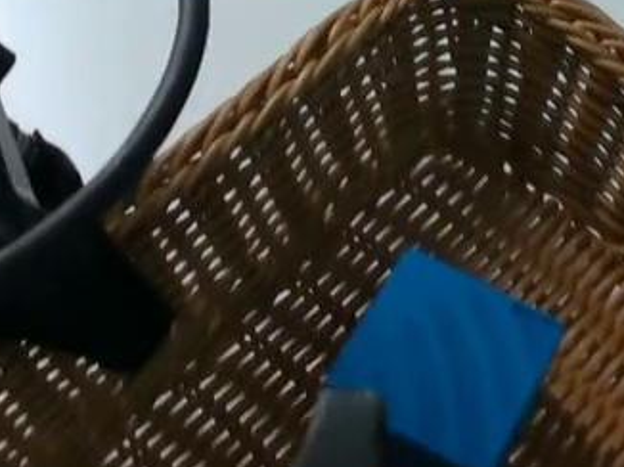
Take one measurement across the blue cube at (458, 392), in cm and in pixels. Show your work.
Real size: about 4.9 cm
Opposite edges: (351, 339), (522, 424)
Size in pixels = sqrt((522 - 351)^2 + (424 - 339)^2) = 191 px
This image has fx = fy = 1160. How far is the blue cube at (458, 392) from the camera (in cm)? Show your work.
Depth = focal length * real size / size in pixels = 1160 * 4.9 / 191 = 29.8 cm
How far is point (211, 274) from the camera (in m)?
0.40
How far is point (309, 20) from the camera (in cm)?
61.6
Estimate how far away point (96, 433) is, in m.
0.40
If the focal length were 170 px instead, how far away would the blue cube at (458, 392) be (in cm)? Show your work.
Depth = focal length * real size / size in pixels = 170 * 4.9 / 191 = 4.4 cm
